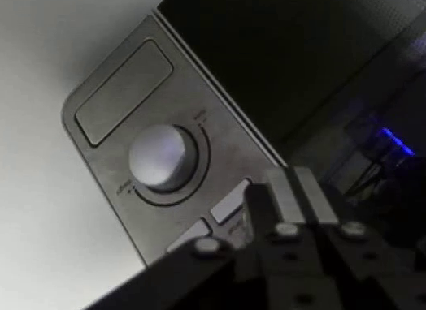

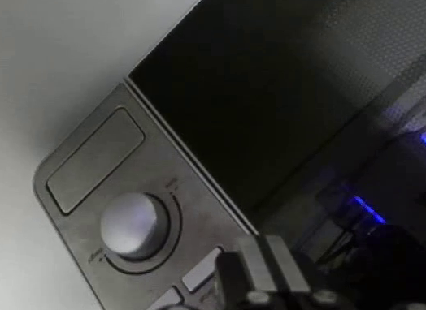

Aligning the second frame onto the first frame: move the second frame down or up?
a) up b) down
a
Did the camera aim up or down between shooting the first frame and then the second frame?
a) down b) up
b
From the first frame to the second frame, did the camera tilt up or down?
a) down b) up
b
